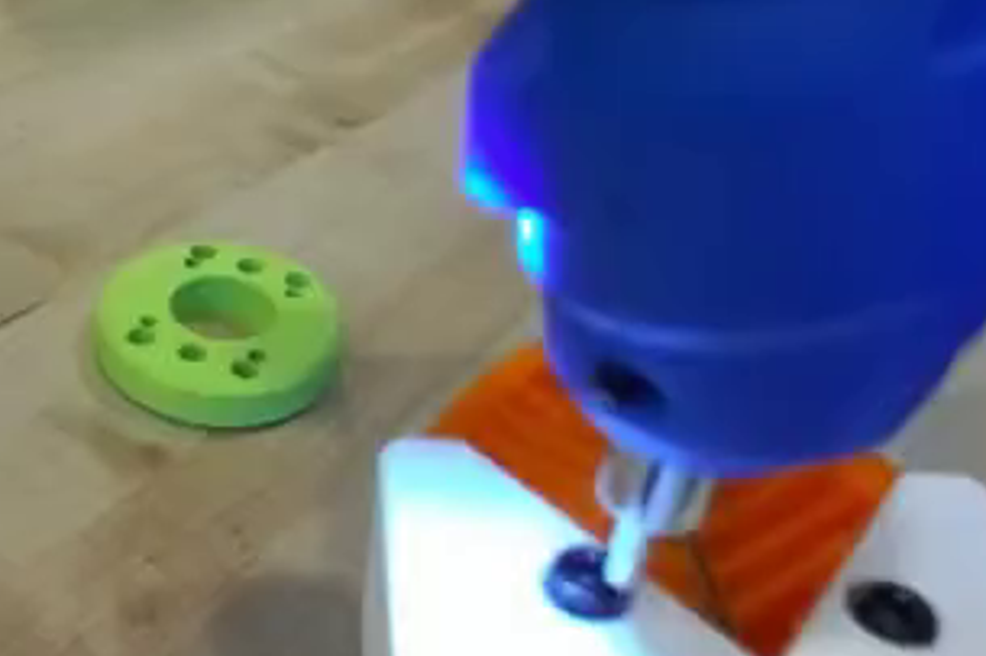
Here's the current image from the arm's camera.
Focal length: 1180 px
Compute the depth of the lime-green disc in camera coordinates.
A: 44 centimeters
B: 89 centimeters
Answer: A
Looking at the lime-green disc, how wide is it?
A: 4 centimeters
B: 9 centimeters
Answer: B
